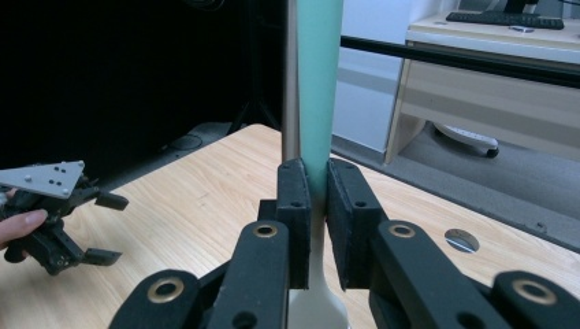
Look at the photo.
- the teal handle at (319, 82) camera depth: 84 mm
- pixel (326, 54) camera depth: 80 mm
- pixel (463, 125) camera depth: 1420 mm
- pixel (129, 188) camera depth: 575 mm
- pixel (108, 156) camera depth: 1466 mm
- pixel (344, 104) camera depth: 1741 mm
